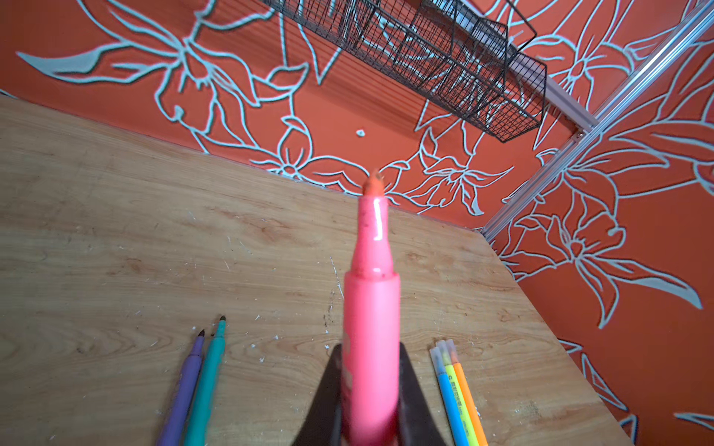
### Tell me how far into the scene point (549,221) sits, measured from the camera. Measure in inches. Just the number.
28.9

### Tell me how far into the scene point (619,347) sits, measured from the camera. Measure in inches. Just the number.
22.2

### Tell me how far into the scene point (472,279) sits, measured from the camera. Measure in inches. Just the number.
23.7

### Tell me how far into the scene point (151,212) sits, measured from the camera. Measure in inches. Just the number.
13.3

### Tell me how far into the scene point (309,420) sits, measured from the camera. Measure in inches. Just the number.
2.5

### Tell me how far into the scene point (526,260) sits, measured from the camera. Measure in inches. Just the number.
30.2

